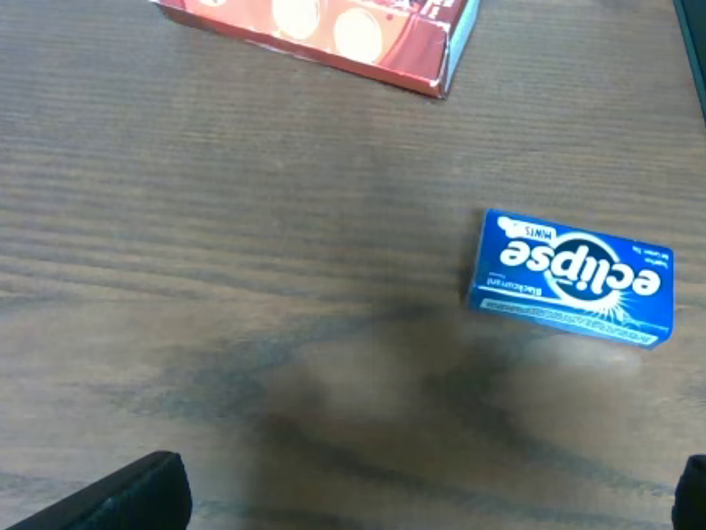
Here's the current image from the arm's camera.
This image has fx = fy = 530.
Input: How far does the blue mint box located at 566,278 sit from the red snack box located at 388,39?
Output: Looks like 12.7 cm.
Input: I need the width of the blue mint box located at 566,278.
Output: Around 3.9 cm, I'd say.
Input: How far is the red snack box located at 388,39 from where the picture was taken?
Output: Approximately 22.7 cm.
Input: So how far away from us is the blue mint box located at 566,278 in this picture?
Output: It's roughly 19.8 cm from the lens.
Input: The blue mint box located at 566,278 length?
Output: I make the blue mint box located at 566,278 about 7.5 cm.
